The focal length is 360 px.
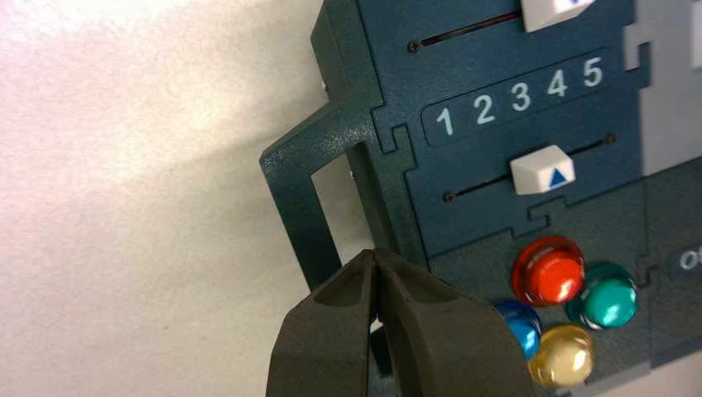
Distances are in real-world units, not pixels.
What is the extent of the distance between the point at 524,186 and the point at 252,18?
6.13 inches

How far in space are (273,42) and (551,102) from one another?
13.8cm

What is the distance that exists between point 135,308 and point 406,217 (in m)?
0.18

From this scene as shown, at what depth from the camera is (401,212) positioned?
13.6 cm

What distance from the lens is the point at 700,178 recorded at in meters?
0.16

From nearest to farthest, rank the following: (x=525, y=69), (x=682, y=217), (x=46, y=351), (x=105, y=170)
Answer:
(x=525, y=69), (x=682, y=217), (x=105, y=170), (x=46, y=351)

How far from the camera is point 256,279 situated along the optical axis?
225mm

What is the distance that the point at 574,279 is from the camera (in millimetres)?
146

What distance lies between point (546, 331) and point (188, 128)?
20.7cm

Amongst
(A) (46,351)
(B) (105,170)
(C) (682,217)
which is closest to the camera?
(C) (682,217)

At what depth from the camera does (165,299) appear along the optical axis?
219 millimetres

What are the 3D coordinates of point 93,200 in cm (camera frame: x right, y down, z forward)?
(-14.3, 0.0, 19.8)

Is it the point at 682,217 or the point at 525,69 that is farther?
the point at 682,217

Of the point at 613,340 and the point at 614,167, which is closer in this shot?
the point at 614,167

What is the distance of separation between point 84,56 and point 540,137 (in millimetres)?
217

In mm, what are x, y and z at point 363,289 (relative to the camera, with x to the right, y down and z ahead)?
(4, 25, 99)

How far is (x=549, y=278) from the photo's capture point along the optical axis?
0.476ft

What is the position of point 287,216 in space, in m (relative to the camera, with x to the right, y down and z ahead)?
(-0.022, 0.006, 0.129)

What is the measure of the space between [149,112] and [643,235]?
0.25 meters

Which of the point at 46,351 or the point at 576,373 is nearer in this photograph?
the point at 576,373

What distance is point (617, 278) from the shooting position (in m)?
0.16

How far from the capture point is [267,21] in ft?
0.61

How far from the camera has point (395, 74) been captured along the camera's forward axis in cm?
12.2
